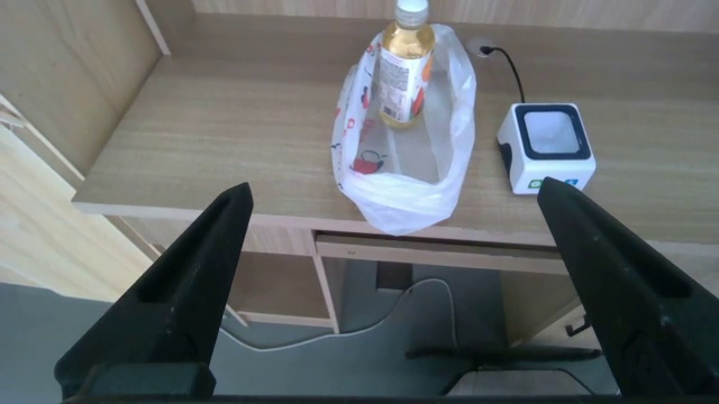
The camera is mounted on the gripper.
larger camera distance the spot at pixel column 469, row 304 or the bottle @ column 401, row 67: The spot at pixel column 469, row 304.
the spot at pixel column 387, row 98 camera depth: 54 centimetres.
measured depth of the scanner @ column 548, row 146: 48 centimetres.
